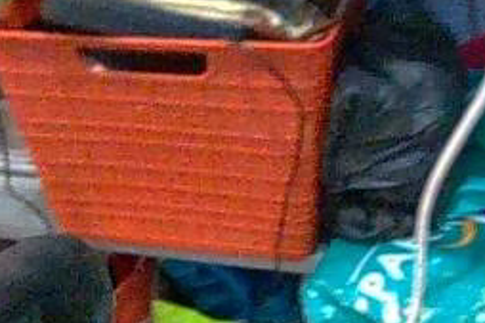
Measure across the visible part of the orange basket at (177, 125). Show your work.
Actual size ≈ 27.0 cm
Endpoints: (9, 107), (322, 142)
Size in pixels = sqrt((322 - 9)^2 + (142 - 107)^2) = 315 px
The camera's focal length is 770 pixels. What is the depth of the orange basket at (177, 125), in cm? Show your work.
Depth = focal length * actual size / size in pixels = 770 * 27.0 / 315 = 66.0 cm
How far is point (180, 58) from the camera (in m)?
0.604
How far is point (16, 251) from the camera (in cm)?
8.7
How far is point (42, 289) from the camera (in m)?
0.081
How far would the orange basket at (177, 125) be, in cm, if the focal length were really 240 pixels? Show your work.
Depth = focal length * actual size / size in pixels = 240 * 27.0 / 315 = 20.6 cm
